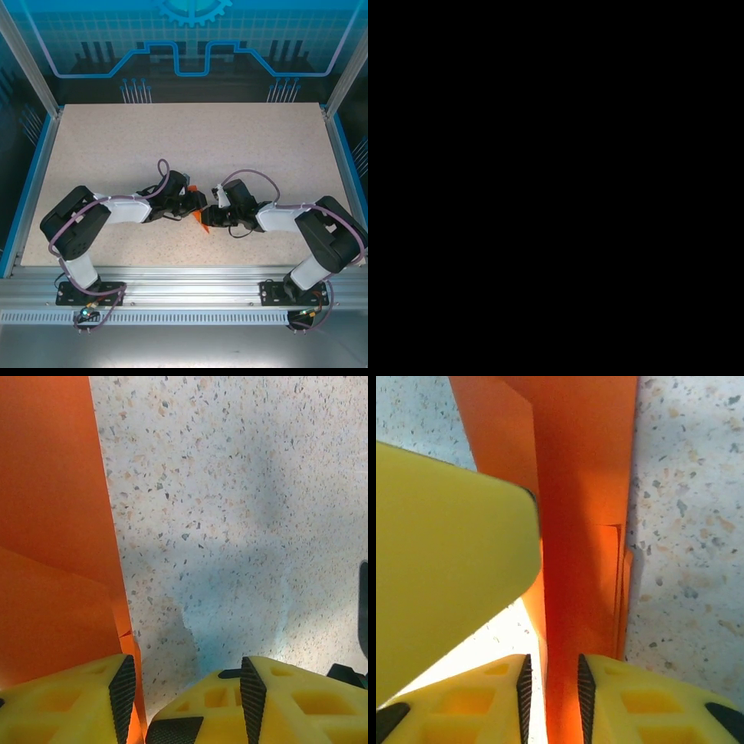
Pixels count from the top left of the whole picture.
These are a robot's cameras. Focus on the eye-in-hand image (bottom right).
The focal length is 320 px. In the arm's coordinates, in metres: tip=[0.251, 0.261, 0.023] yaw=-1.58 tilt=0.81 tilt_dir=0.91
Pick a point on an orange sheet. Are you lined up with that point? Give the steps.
Orange sheet: pixel (574, 473)
Going straight down, the gripper lands at: (582, 657)
Error right in the picture ≈ -0.001 m
Error up in the picture ≈ 0.059 m
Picture right, in the arm's axes = (cos(yaw), sin(yaw)) = (cos(-1.58), sin(-1.58)) = (-0.009, -1.000)
Picture up, in the arm's axes = (-sin(yaw), cos(yaw)) = (1.000, -0.009)
Move = error right × picture right + error up × picture up = -0.001 × (-0.009, -1.000) + 0.059 × (1.000, -0.009) = (0.059, 0.000) m
Goal = tip + move = (0.251, 0.261) + (0.059, 0.000) = (0.310, 0.261) m
Length of the move = √(0.059² + 0.000²) = 0.059 m
Lined up (within 0.02 m)? 0.059 ≥ 0.02, so no
